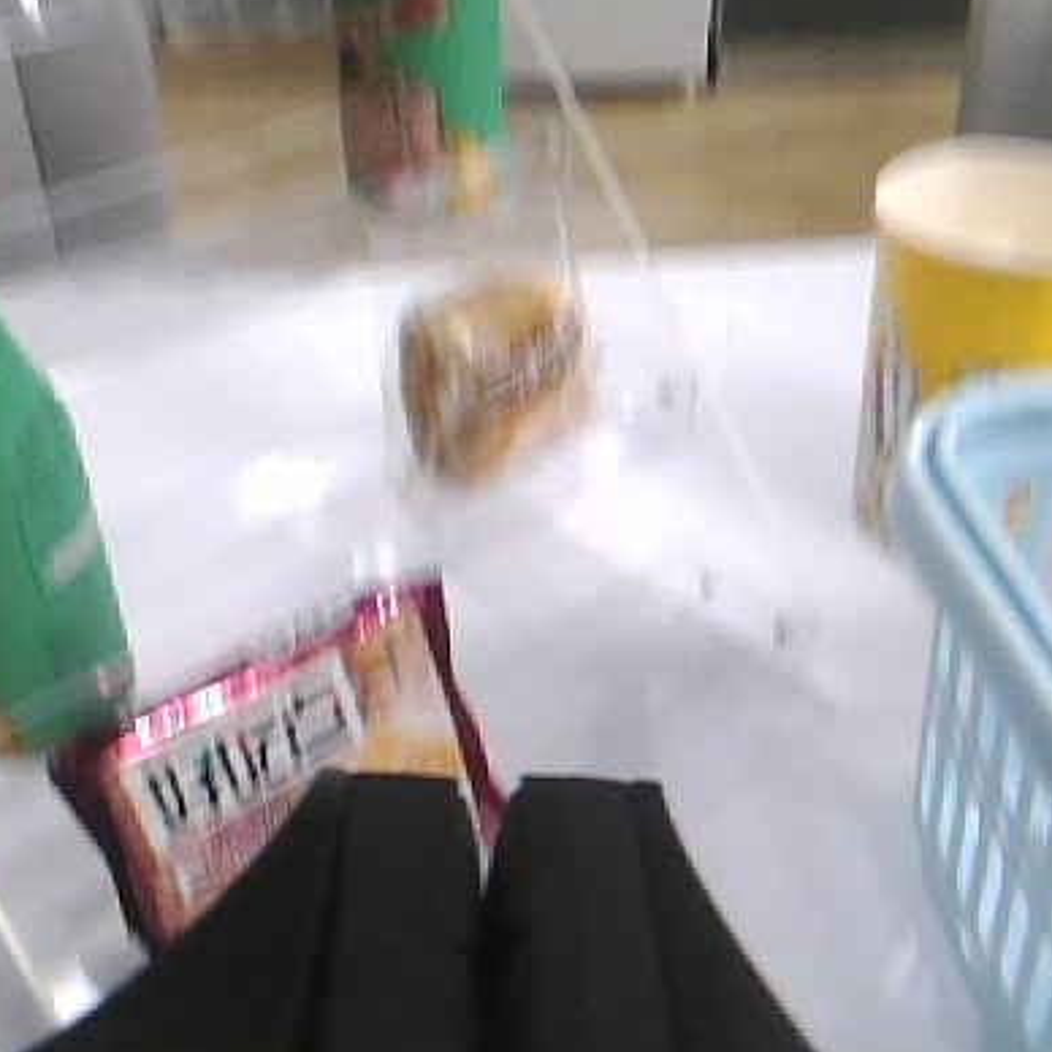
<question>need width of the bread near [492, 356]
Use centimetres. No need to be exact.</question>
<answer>7 centimetres</answer>
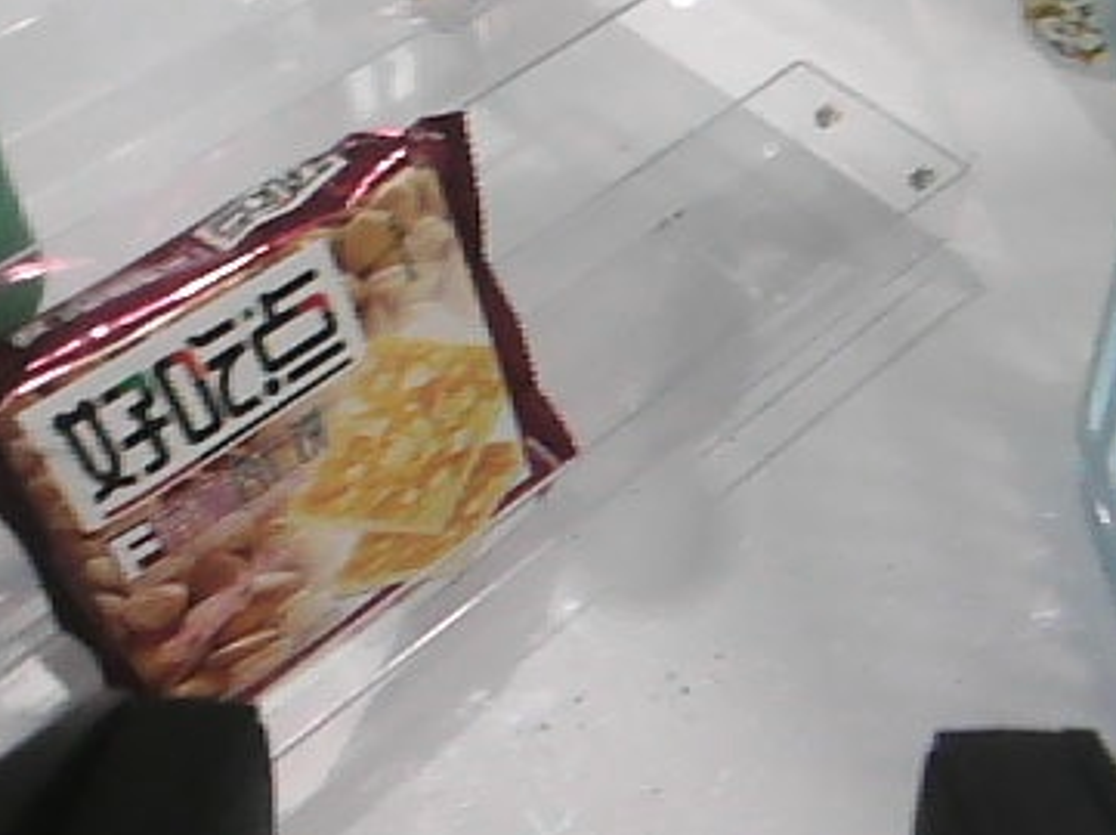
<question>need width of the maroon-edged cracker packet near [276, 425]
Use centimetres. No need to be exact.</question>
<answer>14 centimetres</answer>
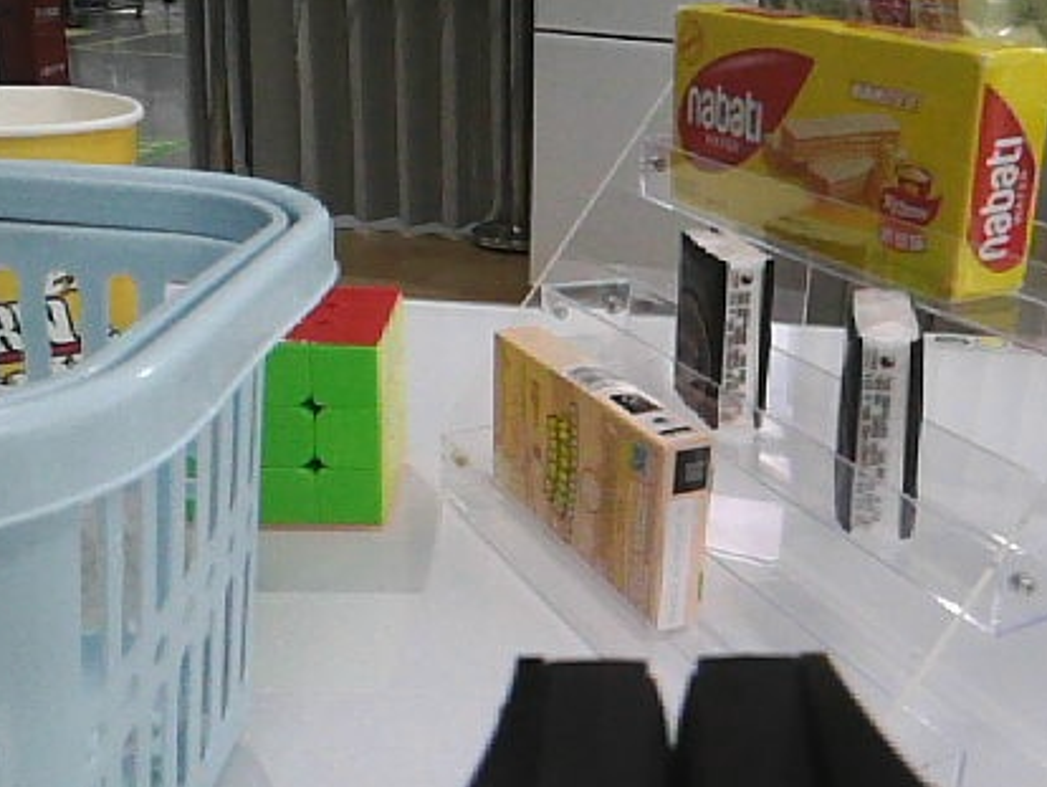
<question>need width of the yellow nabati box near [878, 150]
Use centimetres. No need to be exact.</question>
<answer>9 centimetres</answer>
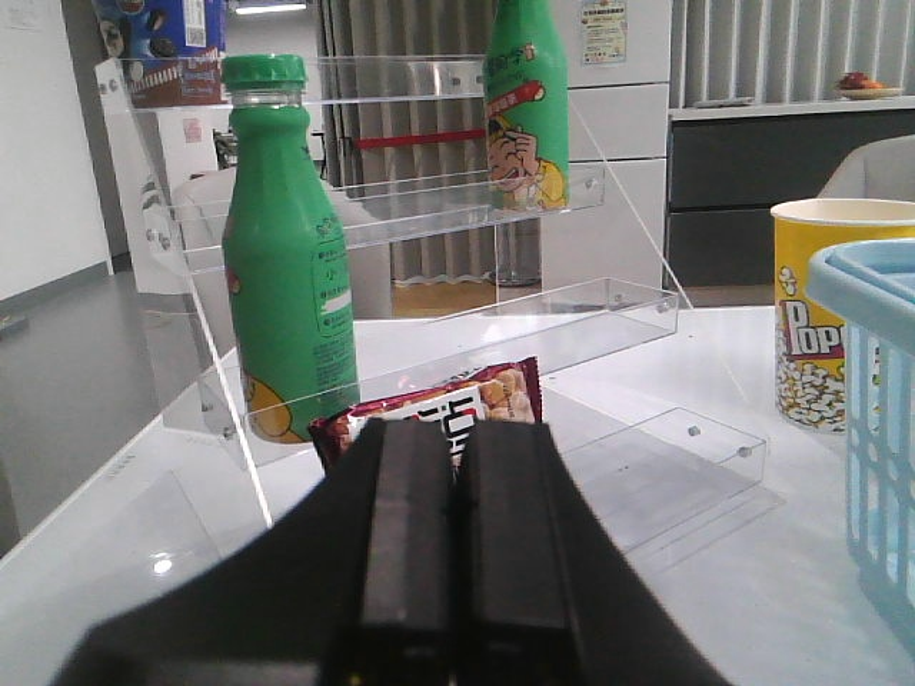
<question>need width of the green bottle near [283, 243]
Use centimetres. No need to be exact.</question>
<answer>6 centimetres</answer>
